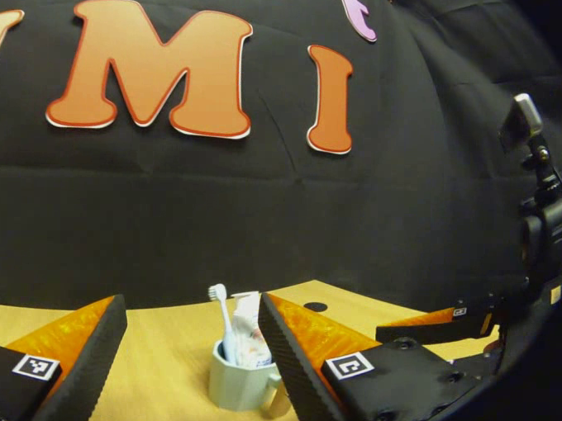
From the camera's point of view, is pixel (200, 94) or pixel (255, 226) farther away? Answer in a sentence.
=> Between pixel (255, 226) and pixel (200, 94), the greater distance from the camera belongs to pixel (255, 226).
So how far away from us is pixel (167, 291) in this picture, in cm? No need to be exact. Answer in a sentence.
=> The range from the camera to pixel (167, 291) is 47 cm.
distance camera pixel (229, 271)
Answer in cm. No need to be exact. Answer in a sentence.
=> Pixel (229, 271) is at a depth of 55 cm.
Say the depth of pixel (89, 190). Answer in cm. No need to be exact. Answer in a sentence.
=> Pixel (89, 190) sits 35 cm from the camera.
Who is nearer to the camera, pixel (180, 7) or pixel (303, 276)? Answer in a sentence.
=> Of pixel (180, 7) and pixel (303, 276), the shallower in depth is pixel (180, 7).
how far between pixel (167, 291) and pixel (180, 7)
Answer in cm. No need to be exact. Tell me briefly.
=> Straight-line distance, pixel (167, 291) to pixel (180, 7): 72 cm.
